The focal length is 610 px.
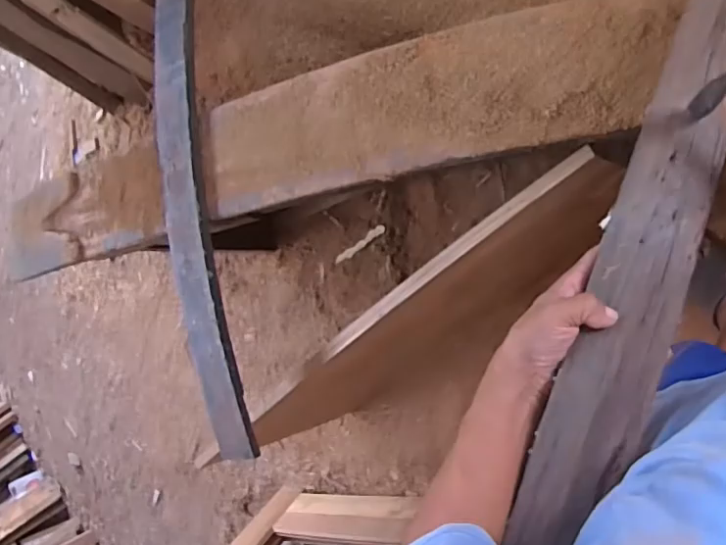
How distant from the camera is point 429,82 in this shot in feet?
2.495

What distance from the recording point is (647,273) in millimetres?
481

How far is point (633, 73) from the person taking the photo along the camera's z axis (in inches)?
24.50

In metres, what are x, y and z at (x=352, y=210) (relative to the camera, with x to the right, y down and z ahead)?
(-0.030, -0.155, 1.574)

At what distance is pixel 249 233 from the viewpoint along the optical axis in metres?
1.643

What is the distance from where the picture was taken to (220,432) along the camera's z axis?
3.235 feet

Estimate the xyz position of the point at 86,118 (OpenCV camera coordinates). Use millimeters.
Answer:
(-1231, -590, 2318)

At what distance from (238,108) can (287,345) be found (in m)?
0.997

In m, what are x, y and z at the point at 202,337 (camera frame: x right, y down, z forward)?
(-0.275, 0.103, 0.984)

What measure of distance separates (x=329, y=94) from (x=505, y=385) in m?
0.520

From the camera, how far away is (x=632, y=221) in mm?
494

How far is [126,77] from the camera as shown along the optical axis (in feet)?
6.179

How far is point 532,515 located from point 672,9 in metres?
0.582

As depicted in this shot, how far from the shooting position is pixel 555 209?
33.35 inches

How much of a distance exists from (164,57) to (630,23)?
2.537 ft

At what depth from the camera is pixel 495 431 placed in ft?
1.592
